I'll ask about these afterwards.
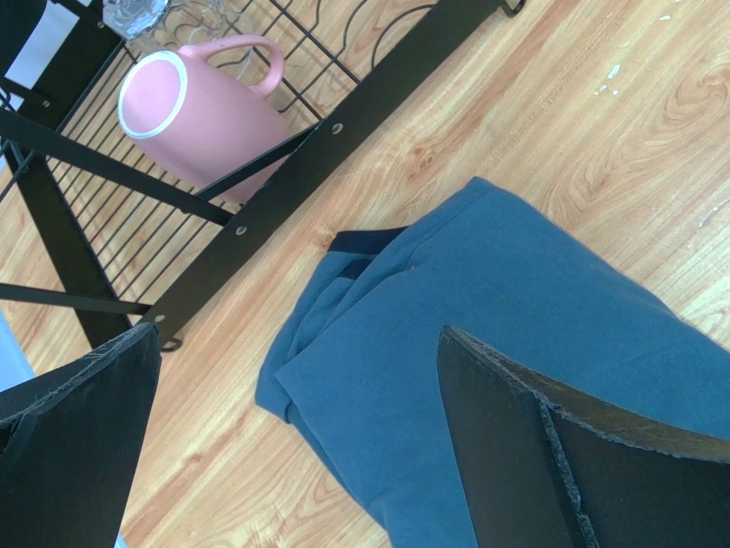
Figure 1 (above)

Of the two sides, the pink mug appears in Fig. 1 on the left.
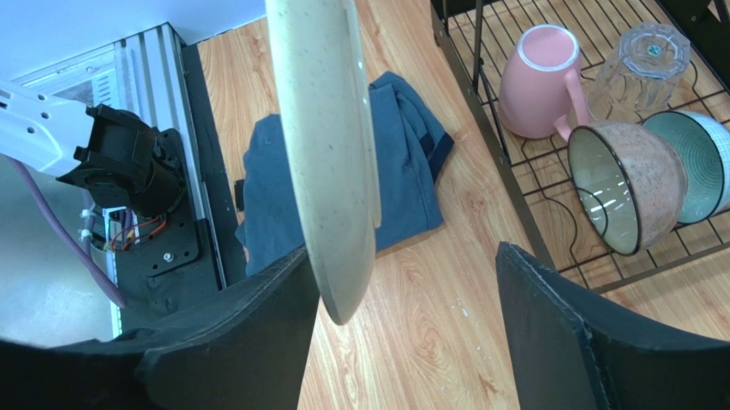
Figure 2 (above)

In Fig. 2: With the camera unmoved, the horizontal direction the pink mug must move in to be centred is left.
